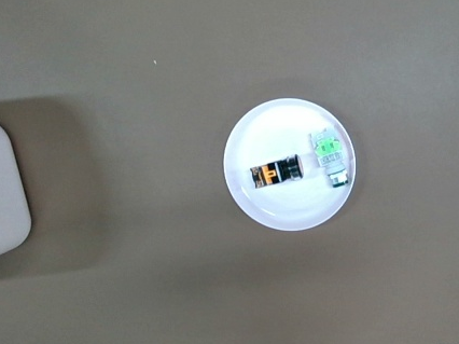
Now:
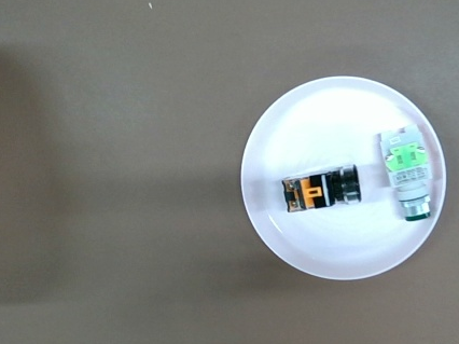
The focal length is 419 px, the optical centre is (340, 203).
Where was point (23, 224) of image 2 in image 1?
[79, 214]
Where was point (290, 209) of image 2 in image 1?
[257, 186]
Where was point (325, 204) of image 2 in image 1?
[279, 181]
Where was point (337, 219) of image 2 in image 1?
[289, 191]
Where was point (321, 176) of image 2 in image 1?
[274, 163]
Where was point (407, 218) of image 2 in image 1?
[333, 185]
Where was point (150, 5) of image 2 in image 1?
[154, 62]
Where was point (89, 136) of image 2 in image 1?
[120, 150]
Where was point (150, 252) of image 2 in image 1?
[167, 225]
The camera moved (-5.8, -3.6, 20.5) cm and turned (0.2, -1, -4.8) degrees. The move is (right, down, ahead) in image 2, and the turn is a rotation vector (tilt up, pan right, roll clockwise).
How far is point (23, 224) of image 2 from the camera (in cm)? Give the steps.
Match in image 1: (79, 214)
Lens distortion: too large to triangulate
Depth by eye ≈ 41.6 cm
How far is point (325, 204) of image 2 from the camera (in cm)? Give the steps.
Match in image 1: (279, 181)
Lens distortion: small
With the camera's turn undone = (279, 181) rotated by (-0.2, 1, 4.8) degrees = (288, 178)
Shift in x = 288 - 325 = -37 px
Pixels from centre = 288 - 340 = -52 px
Depth = (focal length · move right - pixels from centre · move ahead) / shift = (419 · (-5.8) - (-52) · 20.5) / (-37) = (-2430.2 - (-1066)) / (-37) = -1364.2 / (-37) = 36.9 cm
